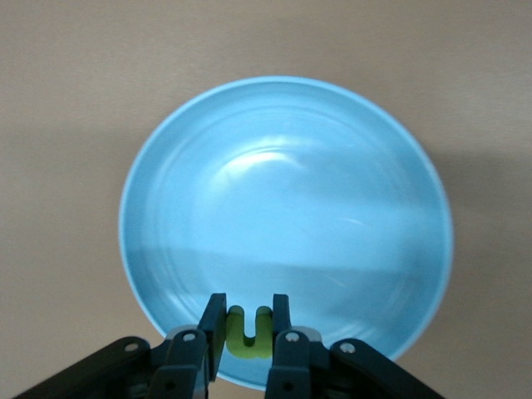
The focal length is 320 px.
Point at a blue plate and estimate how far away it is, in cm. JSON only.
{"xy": [279, 184], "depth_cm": 20.7}
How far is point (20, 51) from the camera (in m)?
0.22
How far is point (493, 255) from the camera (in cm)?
20.1
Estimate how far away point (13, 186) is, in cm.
23.9
